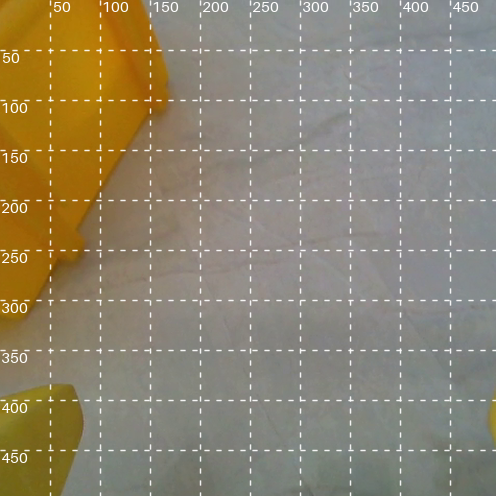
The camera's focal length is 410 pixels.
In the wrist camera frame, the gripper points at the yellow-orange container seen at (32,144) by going up.
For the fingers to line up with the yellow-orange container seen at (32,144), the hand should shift 8.9 cm left.
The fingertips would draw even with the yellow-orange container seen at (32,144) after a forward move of 7.8 cm.
